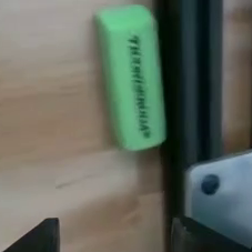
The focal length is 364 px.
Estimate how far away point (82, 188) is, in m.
0.167
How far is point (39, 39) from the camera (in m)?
0.143
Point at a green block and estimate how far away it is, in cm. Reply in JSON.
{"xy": [131, 78], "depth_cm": 15.0}
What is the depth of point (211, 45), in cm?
14.6
